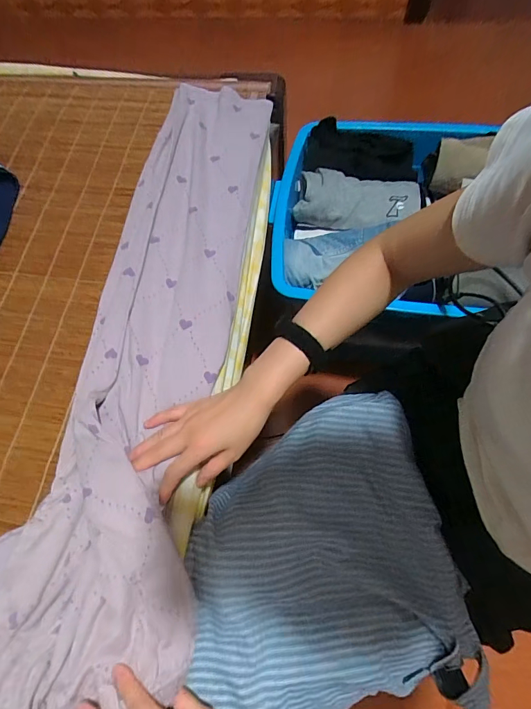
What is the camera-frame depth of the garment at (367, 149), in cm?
81.7
